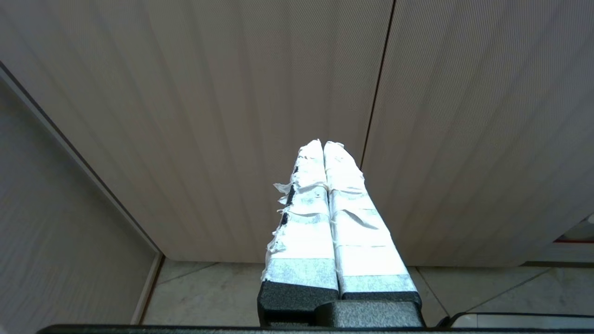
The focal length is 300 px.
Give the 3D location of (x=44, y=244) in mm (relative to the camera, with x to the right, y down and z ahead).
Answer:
(-379, 110, 449)

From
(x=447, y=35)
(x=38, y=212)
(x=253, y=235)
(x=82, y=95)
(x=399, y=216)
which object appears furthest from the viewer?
(x=253, y=235)

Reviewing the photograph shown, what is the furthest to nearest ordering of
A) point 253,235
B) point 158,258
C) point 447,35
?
1. point 158,258
2. point 253,235
3. point 447,35

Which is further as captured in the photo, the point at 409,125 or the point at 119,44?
the point at 409,125

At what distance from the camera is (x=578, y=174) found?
0.446m

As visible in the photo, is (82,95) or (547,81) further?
(82,95)

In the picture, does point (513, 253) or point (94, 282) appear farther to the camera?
point (513, 253)

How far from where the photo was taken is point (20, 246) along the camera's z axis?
0.411 metres

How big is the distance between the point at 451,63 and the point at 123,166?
1.540 ft

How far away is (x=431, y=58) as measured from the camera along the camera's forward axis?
12.18 inches

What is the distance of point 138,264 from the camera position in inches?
27.39

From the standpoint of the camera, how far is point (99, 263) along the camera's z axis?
0.564m

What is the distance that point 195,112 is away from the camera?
1.230 feet

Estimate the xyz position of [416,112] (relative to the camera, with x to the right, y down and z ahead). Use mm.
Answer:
(143, -70, 365)

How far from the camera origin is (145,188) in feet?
1.660

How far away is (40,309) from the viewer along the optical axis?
0.442 metres

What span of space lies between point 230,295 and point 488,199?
0.589 meters

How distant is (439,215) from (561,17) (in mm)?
344

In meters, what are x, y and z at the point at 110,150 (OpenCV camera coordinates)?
(-0.274, -0.030, 0.438)

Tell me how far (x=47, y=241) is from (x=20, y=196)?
0.276 ft

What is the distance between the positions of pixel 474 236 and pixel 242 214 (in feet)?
1.506

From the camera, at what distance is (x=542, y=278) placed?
0.741 m

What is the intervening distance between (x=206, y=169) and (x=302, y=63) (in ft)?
0.753
